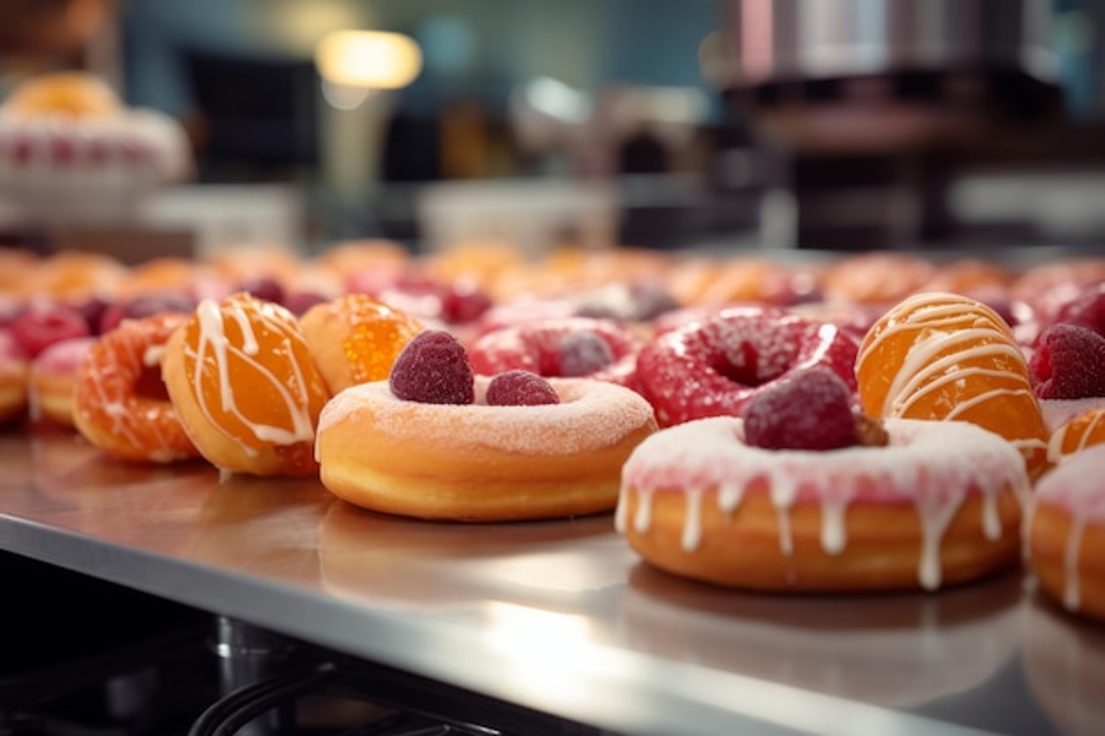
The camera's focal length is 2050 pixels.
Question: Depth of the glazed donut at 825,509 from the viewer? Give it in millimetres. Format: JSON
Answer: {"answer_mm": 441}

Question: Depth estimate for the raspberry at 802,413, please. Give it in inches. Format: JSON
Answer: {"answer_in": 17.9}

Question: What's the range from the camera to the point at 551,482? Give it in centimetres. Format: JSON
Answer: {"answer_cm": 51.8}

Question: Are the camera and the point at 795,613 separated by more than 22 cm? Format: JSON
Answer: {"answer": true}

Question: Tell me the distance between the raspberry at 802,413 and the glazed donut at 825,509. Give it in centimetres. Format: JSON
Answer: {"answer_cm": 2.5}

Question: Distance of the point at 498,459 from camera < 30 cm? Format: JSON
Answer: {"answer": false}

